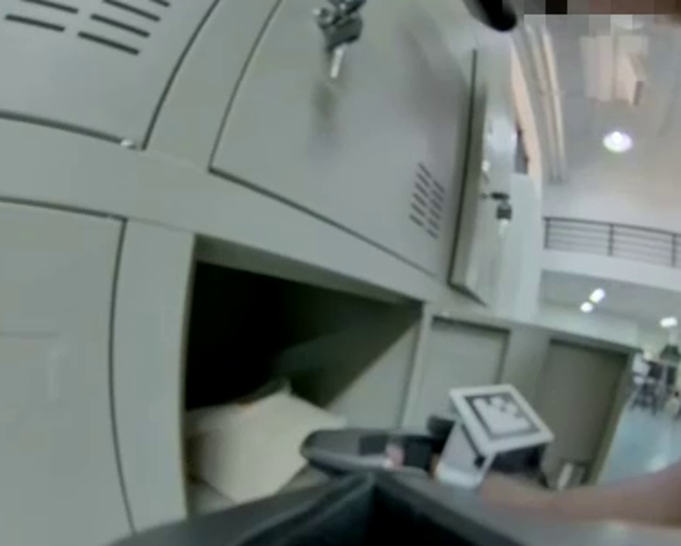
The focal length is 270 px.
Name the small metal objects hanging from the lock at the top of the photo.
keys
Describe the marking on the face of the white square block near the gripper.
a black square border with a black-and-white pattern inside
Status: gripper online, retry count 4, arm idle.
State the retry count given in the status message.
4
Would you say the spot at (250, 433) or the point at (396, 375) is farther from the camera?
Farther: the point at (396, 375)
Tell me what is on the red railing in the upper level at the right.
The railing on the upper level is dark, not red, and nothing can be clearly seen on it.
